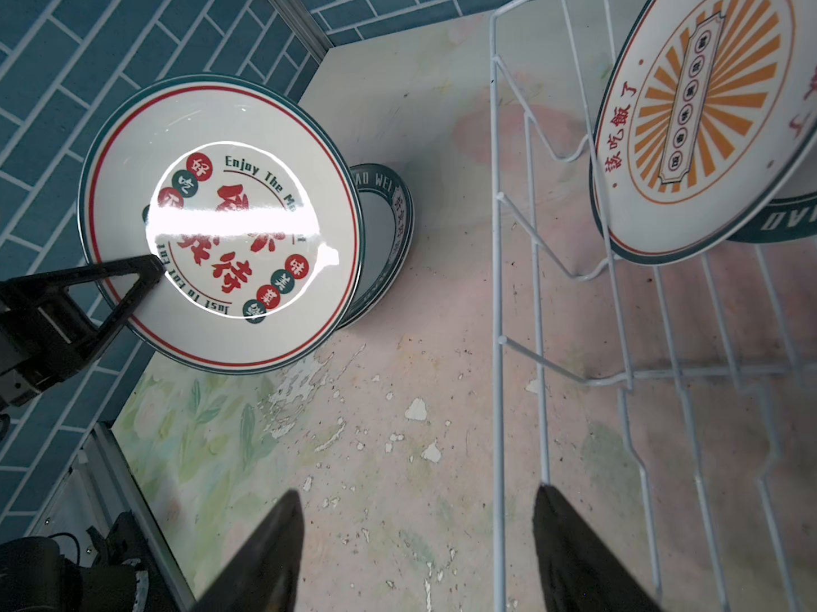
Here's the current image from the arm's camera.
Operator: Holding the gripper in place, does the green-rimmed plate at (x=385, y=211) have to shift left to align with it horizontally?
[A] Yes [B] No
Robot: B
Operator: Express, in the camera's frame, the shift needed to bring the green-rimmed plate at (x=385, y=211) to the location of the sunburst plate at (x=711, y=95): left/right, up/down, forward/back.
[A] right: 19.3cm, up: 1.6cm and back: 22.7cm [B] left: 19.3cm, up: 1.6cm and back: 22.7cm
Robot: A
